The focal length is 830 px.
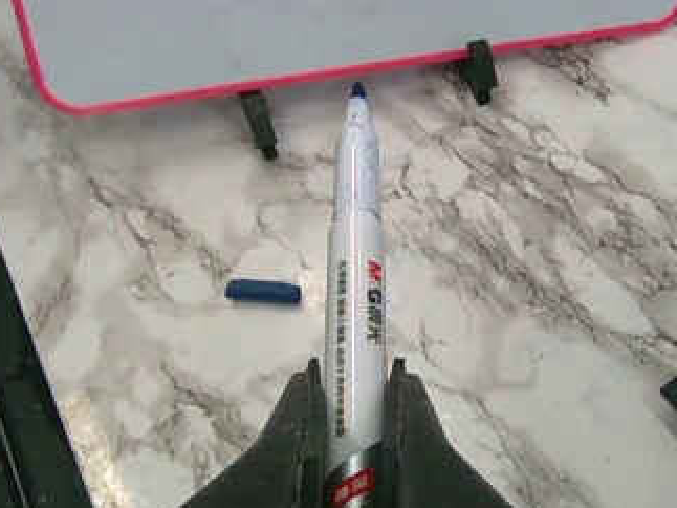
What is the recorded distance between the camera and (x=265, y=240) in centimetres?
49.7

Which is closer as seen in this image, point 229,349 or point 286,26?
point 229,349

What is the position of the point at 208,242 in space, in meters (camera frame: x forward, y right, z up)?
(0.502, -0.077, 0.007)

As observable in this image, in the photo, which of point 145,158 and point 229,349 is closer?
point 229,349

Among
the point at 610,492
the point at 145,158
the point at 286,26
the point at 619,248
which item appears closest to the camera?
the point at 610,492

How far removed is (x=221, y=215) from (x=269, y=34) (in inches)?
4.46

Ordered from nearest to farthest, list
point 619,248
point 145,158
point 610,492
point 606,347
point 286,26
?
point 610,492 < point 606,347 < point 619,248 < point 286,26 < point 145,158

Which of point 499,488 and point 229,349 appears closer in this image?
point 499,488

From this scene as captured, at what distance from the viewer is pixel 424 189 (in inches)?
19.69

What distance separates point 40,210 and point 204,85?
0.134 m

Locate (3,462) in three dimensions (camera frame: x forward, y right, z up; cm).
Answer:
(44.8, -17.9, -11.2)

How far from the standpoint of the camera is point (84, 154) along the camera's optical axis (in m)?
0.556

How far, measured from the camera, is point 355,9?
505mm

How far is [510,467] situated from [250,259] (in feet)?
0.635

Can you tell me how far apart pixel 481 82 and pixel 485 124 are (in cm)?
2.6

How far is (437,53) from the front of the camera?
1.693 ft

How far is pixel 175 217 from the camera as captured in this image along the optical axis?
1.694 feet

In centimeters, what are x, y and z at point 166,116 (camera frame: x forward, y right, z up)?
(56.5, -11.4, 9.1)

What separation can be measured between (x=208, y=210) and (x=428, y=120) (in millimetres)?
150

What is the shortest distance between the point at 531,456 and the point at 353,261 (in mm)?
299

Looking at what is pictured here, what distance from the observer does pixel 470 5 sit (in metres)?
0.512

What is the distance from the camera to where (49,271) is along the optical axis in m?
0.508

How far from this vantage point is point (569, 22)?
1.733 feet
